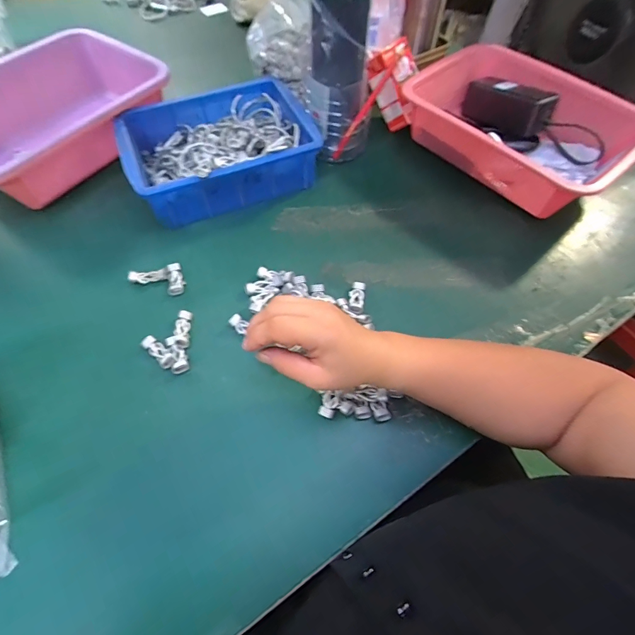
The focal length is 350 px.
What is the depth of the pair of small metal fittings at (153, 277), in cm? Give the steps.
Edges: (127, 279), (181, 269)
Real size ≈ 6.8 cm
Apparent size = √((181 - 127)² + (279 - 269)²) = 55 px
Distance from the camera = focal length × real size / apparent size = 350 × 6.8 / 55 = 43.3 cm
